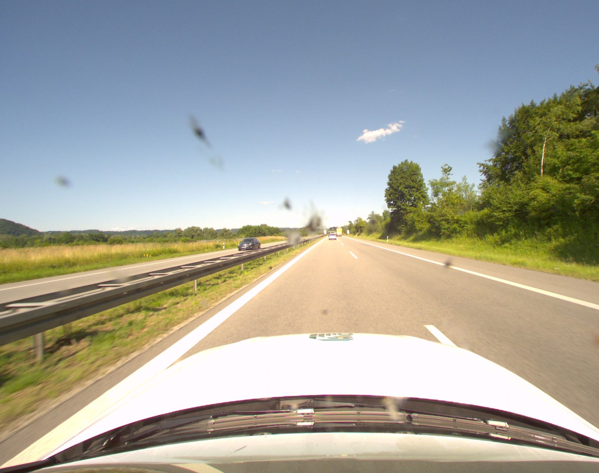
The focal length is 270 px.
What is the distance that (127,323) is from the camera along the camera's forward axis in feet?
16.5

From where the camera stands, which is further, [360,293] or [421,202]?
[421,202]

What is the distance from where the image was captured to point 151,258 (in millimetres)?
25994

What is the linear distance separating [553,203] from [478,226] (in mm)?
7920

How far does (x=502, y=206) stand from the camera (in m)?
18.1

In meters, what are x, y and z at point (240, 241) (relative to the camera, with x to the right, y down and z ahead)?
(-14.27, 1.13, 69.57)

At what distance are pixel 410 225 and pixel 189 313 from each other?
39.3 metres

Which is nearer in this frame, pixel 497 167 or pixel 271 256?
pixel 271 256

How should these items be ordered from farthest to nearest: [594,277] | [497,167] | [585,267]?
[497,167] > [585,267] > [594,277]

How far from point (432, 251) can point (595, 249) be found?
30.8ft

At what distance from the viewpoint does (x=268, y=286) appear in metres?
7.94

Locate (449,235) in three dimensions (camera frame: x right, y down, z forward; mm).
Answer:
(15737, -114, 26453)

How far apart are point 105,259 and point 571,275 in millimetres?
30886

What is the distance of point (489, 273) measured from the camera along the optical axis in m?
8.74

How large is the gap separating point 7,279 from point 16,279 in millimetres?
360

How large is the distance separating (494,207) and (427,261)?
1066 centimetres

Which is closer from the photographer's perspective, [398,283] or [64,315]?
[64,315]

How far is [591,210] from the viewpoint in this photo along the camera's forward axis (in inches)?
486

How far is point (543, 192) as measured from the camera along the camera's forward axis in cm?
1500

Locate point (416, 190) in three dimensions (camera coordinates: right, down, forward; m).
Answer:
(19.14, -7.47, 41.89)

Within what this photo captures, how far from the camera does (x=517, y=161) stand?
33.4 m

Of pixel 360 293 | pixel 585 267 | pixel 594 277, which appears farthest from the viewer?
pixel 585 267

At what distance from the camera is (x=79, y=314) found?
402 centimetres
